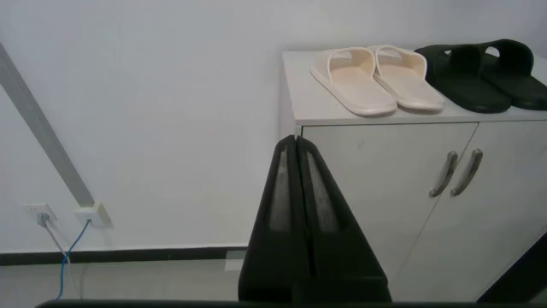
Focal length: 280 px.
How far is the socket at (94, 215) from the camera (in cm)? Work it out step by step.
Actual size: about 6.7 cm
Endpoints: (80, 220), (106, 212)
Size in the image = sqrt((106 - 80)^2 + (220 - 212)^2) = 27 px
Distance = focal length * actual size / size in the image = 280 * 6.7 / 27 = 69.5 cm
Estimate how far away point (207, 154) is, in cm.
61.4
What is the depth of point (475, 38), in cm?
51.0
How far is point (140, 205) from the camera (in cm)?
69.8
